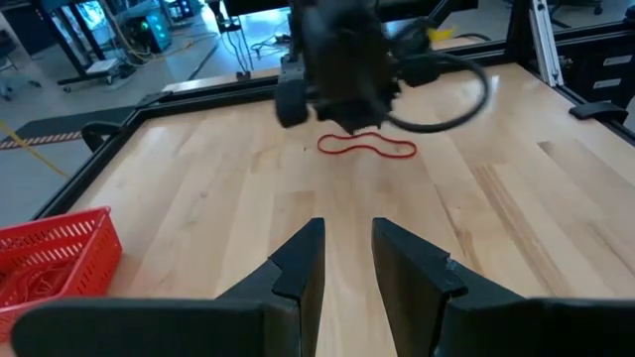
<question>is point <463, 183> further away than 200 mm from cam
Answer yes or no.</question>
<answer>Yes.</answer>
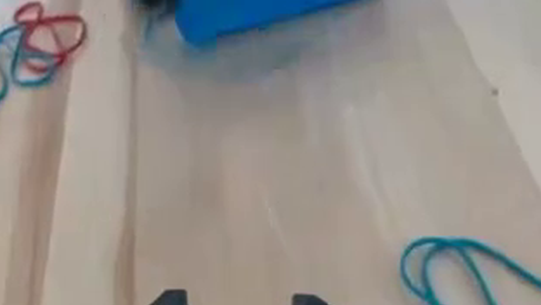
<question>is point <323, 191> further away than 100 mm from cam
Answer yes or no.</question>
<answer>Yes.</answer>
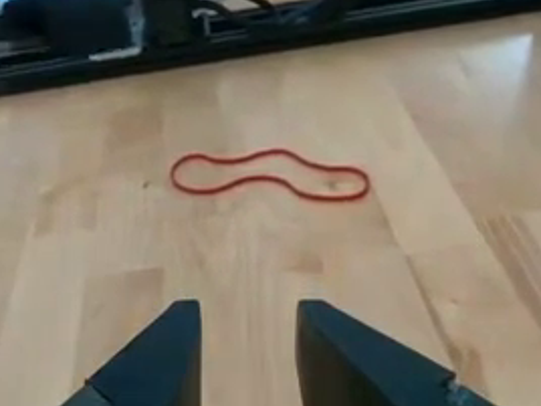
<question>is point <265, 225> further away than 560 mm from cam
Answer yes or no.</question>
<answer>No.</answer>
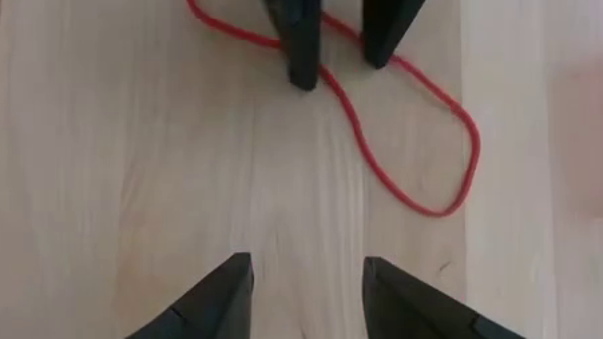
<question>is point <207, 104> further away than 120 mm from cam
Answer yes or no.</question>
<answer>Yes.</answer>
